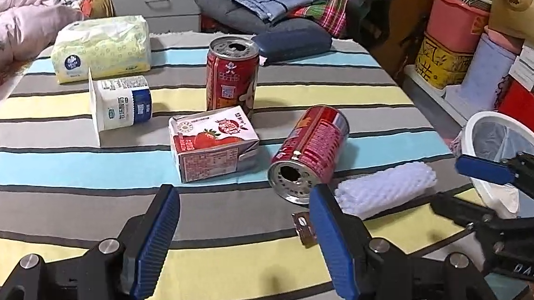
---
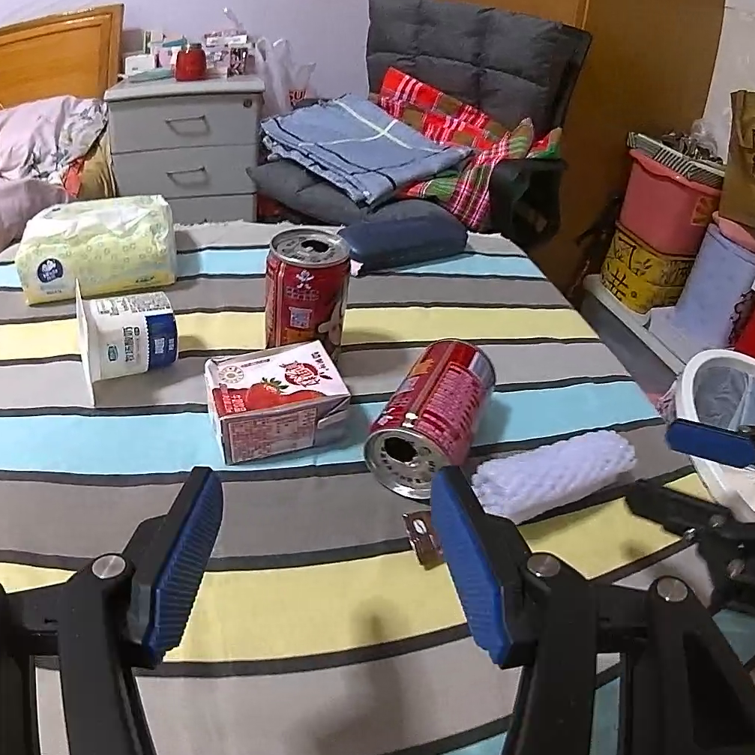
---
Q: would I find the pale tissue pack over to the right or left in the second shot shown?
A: left
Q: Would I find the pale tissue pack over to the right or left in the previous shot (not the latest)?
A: left
